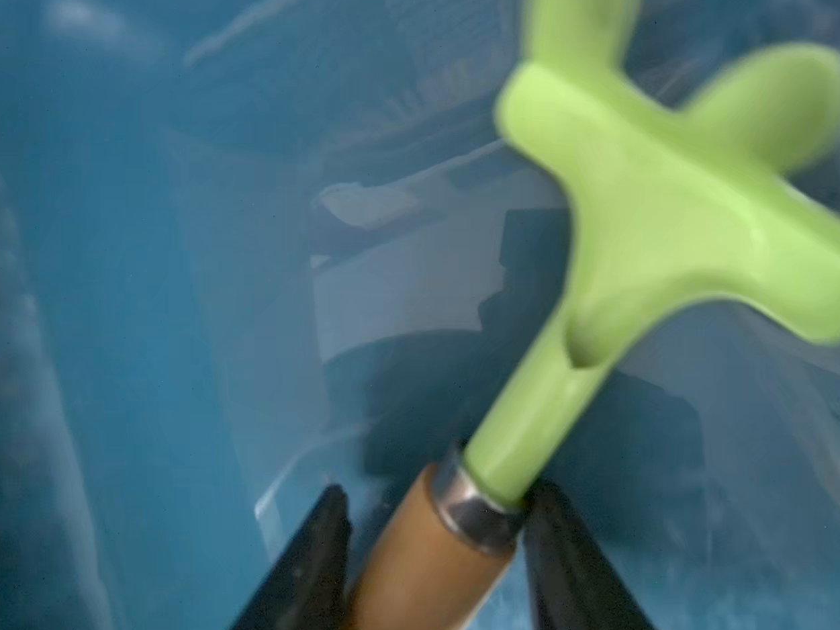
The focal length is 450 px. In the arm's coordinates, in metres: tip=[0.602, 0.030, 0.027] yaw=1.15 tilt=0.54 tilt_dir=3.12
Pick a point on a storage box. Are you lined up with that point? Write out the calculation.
Storage box: at (82, 283)
Spot straight below the gripper: (443, 521)
Error right in the image ≈ -0.090 m
Error up in the image ≈ 0.047 m
Image right, in the arm's axes = (cos(yaw), sin(yaw)) = (cos(1.15), sin(1.15)) = (0.408, 0.913)
Image up, in the arm's axes = (-sin(yaw), cos(yaw)) = (-0.913, 0.408)
Move = error right · image right + error up · image up = -0.090 · (0.408, 0.913) + 0.047 · (-0.913, 0.408) = (-0.080, -0.063) m
New position = tip + move = (0.602, 0.030) + (-0.080, -0.063) = (0.522, -0.033) m
Length of the move = √((-0.080)² + (-0.063)²) = 0.102 m
Lined up (within 0.02 m)? 0.102 ≥ 0.02, so no
